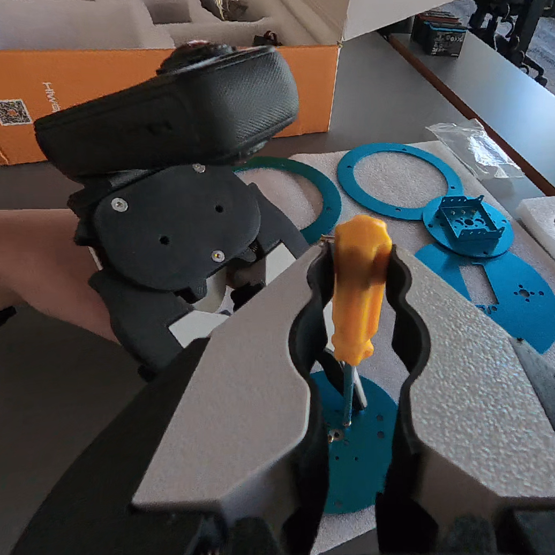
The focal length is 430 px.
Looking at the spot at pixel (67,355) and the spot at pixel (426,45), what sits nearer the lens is the spot at pixel (67,355).
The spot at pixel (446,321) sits 9.3 centimeters from the camera.
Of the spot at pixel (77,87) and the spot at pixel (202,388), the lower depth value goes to the spot at pixel (202,388).
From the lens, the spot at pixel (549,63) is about 240.3 centimeters away.
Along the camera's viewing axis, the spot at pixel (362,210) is 36.7 centimeters out.
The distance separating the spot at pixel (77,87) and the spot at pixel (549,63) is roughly 299.9 centimeters.
